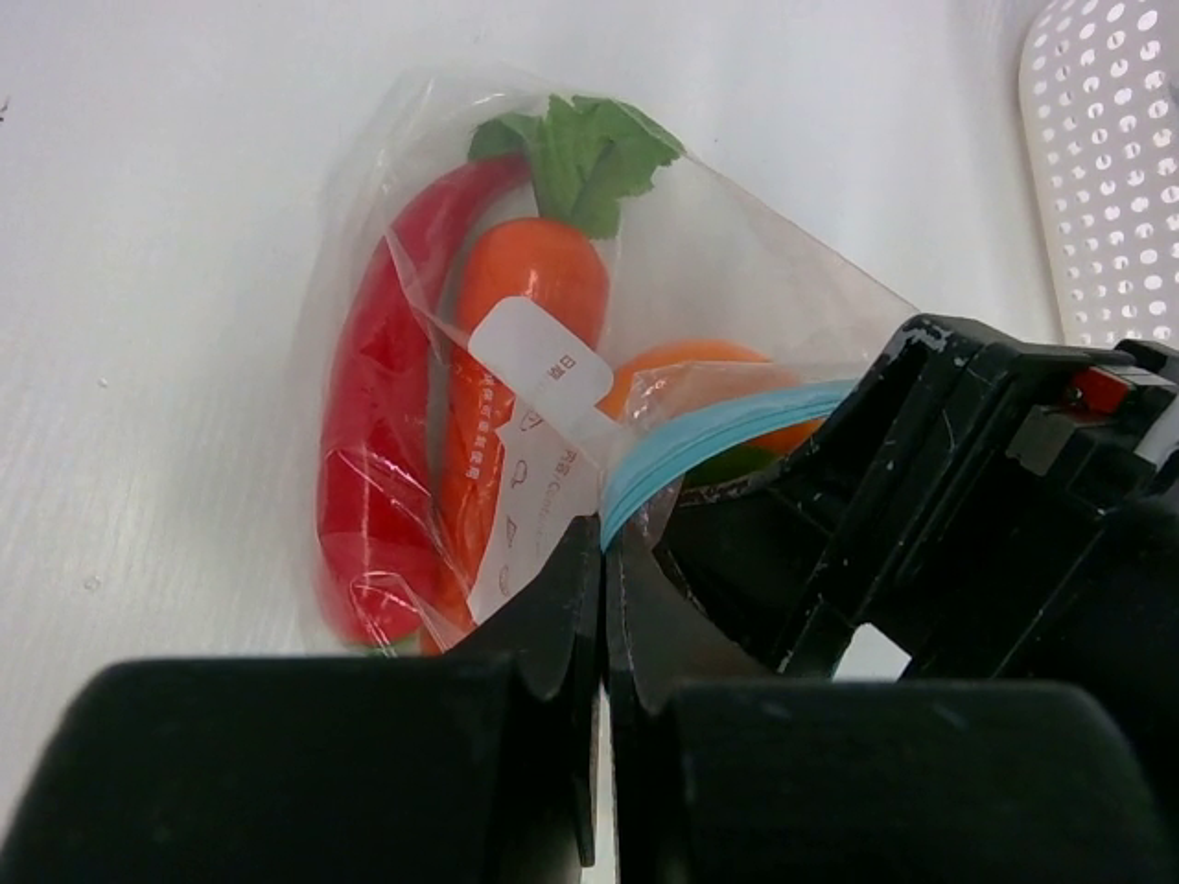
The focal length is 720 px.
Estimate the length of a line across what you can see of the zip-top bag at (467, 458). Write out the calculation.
Actual size: about 19.9 cm
Endpoints: (340, 634), (688, 154)
Size in pixels = sqrt((688 - 340)^2 + (634 - 154)^2) = 593 px
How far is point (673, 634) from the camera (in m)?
0.085
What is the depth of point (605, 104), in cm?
24.1
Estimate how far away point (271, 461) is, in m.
0.198
